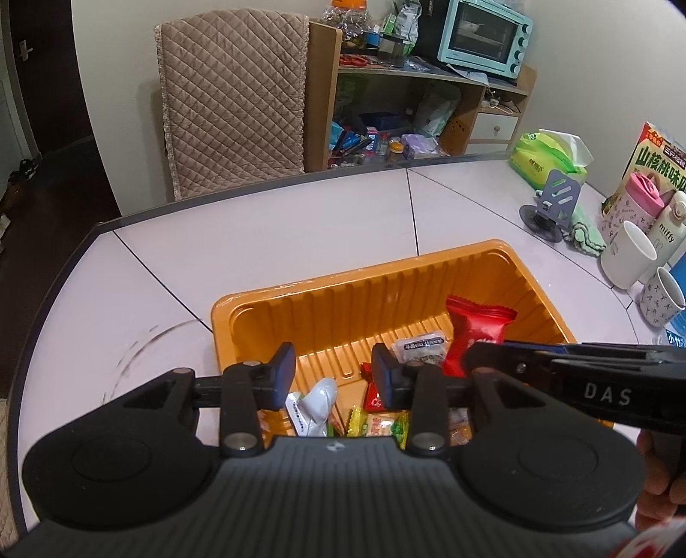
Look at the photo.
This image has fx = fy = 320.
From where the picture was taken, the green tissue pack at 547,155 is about 47.4 centimetres away.
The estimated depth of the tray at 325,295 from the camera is 23.5 centimetres.
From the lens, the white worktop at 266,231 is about 35.8 centimetres away.
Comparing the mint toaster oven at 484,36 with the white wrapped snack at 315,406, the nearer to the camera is the white wrapped snack.
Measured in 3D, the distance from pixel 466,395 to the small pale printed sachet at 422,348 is 17.3 centimetres.
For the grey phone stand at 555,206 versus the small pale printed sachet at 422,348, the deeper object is the grey phone stand.
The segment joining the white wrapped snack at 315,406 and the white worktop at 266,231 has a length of 21.4 centimetres.
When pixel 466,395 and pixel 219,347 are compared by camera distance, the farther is pixel 219,347.
